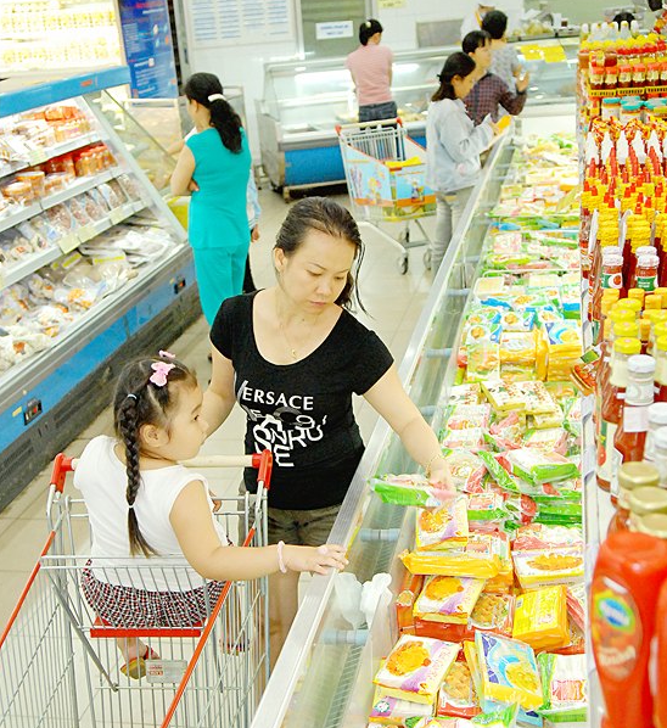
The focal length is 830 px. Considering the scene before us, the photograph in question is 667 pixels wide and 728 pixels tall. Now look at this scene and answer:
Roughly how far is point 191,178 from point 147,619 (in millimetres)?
3257

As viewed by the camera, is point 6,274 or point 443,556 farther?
point 6,274

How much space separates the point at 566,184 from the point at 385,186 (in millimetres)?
1611

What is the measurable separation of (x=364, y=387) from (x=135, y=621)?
0.79 metres

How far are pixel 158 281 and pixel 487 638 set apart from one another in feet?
13.8

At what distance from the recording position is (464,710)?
66.3 inches

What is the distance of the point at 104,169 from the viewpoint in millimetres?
5593

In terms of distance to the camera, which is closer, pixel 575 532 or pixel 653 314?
pixel 653 314

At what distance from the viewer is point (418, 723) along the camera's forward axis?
1.66m

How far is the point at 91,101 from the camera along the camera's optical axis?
5430 millimetres

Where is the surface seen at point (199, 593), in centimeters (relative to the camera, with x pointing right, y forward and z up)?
(-32, 195, -54)

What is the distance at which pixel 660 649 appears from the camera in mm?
852

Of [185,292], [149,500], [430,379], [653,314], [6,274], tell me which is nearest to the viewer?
[653,314]

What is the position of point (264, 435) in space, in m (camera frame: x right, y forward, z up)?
(-0.18, 2.21, -0.19)

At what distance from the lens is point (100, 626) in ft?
6.51

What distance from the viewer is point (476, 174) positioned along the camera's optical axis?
18.2 feet

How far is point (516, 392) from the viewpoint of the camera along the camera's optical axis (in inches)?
113

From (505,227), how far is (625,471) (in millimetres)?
3709

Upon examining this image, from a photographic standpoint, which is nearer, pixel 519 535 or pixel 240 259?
pixel 519 535

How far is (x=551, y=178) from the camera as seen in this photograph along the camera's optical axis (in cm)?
536

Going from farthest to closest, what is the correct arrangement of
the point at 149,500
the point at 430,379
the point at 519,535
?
the point at 430,379, the point at 519,535, the point at 149,500

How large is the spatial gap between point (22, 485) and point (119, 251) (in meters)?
1.99

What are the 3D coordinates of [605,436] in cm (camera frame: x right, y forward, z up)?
(50, 153, -13)
